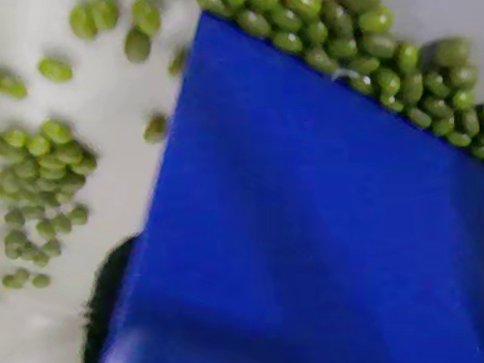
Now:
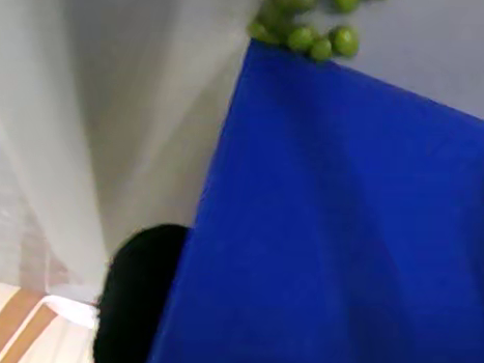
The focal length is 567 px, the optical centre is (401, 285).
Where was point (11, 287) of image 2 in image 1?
out of view
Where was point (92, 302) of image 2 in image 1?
out of view
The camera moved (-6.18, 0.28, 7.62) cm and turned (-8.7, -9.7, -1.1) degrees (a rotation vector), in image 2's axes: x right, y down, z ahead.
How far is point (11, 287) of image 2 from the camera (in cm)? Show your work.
In image 1: out of view, so can't triangulate
Depth: about 34.2 cm
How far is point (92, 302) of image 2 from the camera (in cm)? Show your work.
In image 1: out of view, so can't triangulate
Depth: about 35.5 cm
